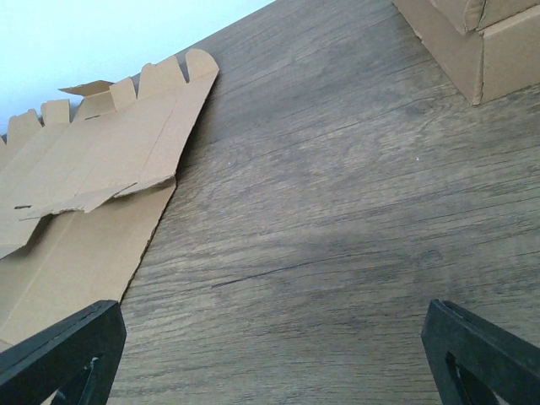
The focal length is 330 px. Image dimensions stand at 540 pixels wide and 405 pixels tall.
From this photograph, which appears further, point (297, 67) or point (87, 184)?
point (87, 184)

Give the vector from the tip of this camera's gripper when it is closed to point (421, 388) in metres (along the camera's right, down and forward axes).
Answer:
(0.071, 0.053, 0.059)

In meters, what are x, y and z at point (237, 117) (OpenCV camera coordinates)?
(-0.032, -0.088, 0.340)

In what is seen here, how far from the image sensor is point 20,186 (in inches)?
18.42

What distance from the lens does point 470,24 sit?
0.603 ft

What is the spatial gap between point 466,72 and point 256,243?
0.183 meters

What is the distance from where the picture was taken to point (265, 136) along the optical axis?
30.4 cm

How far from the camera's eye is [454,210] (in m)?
0.191

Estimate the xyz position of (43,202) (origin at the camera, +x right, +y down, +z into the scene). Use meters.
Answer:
(-0.284, 0.000, 0.411)

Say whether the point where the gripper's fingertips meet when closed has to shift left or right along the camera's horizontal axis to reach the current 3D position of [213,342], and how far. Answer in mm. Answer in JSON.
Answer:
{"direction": "left", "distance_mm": 38}

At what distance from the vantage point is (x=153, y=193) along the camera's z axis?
0.332m

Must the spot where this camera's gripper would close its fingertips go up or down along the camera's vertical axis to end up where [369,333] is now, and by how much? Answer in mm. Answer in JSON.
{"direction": "down", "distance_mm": 36}

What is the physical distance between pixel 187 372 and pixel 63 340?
0.535 ft

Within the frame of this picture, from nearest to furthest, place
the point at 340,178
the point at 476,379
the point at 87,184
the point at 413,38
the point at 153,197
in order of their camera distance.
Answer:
1. the point at 476,379
2. the point at 340,178
3. the point at 413,38
4. the point at 153,197
5. the point at 87,184

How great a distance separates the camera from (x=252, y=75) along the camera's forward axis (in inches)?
14.66

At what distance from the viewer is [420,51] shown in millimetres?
274

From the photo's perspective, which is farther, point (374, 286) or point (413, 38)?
point (413, 38)

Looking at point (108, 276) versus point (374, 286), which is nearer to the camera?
point (374, 286)

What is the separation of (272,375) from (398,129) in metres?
0.187

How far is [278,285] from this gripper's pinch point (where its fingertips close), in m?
0.123

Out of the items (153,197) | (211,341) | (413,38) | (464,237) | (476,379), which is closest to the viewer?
(476,379)

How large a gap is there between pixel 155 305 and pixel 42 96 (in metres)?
0.541

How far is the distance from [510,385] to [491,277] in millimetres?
123

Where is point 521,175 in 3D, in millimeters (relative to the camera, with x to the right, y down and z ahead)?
(144, -15, 185)

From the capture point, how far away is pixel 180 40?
0.521 meters

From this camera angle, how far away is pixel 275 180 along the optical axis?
0.880 ft

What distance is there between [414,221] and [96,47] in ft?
1.821
